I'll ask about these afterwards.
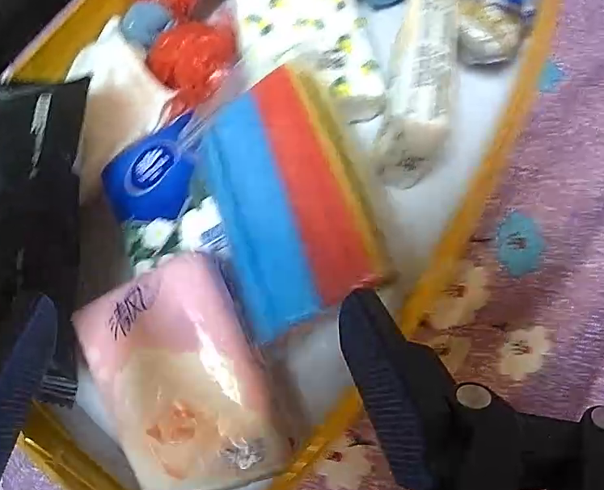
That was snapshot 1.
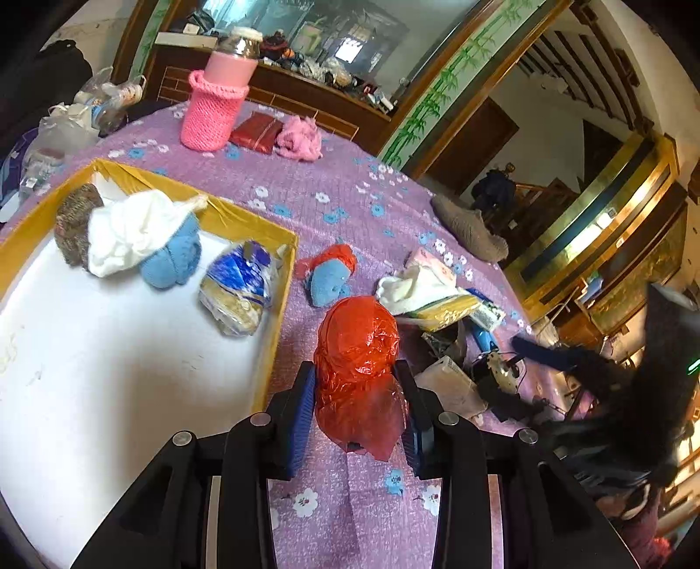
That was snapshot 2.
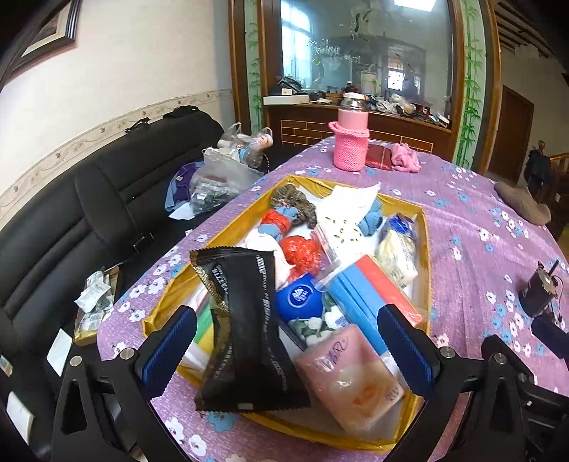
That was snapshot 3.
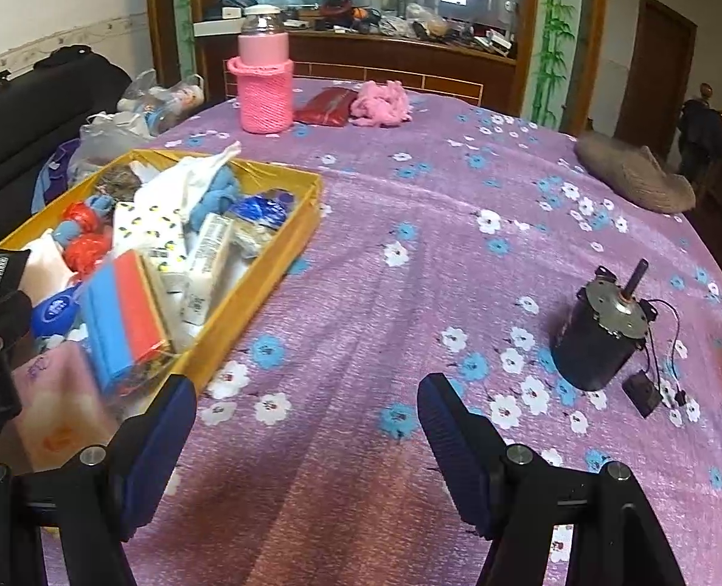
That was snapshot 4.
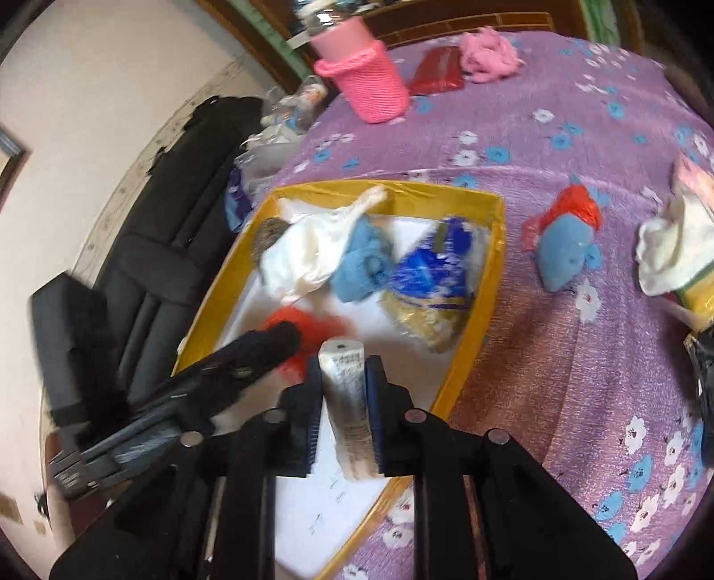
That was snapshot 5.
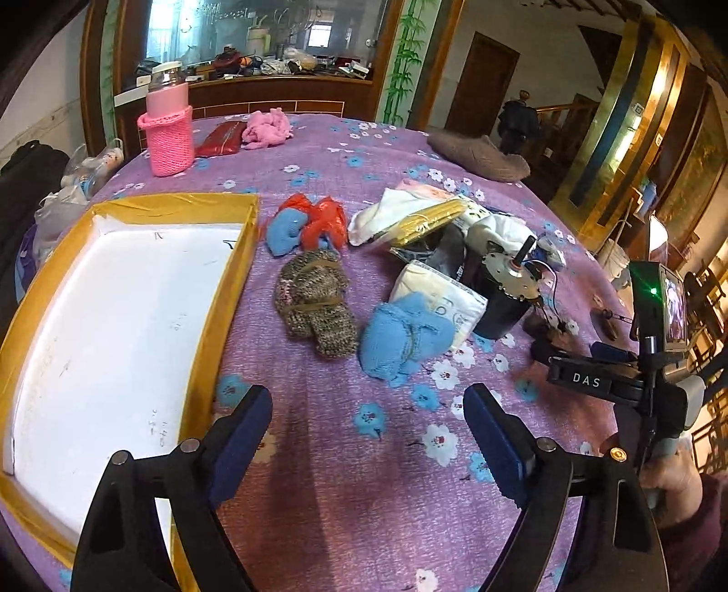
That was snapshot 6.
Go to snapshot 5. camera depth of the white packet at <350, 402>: 11.1 centimetres
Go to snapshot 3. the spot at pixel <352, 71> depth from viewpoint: 104.6 centimetres
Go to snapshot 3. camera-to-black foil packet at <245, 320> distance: 14.2 centimetres
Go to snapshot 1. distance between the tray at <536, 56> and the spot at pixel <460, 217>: 7.2 centimetres
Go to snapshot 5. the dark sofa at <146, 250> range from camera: 85.7 centimetres
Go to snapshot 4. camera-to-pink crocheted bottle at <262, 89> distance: 43.1 centimetres
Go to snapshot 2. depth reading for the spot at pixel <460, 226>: 57.7 centimetres
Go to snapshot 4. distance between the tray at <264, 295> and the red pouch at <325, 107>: 40.7 centimetres
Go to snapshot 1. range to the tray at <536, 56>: 16.2 centimetres
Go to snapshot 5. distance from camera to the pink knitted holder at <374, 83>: 25.2 centimetres
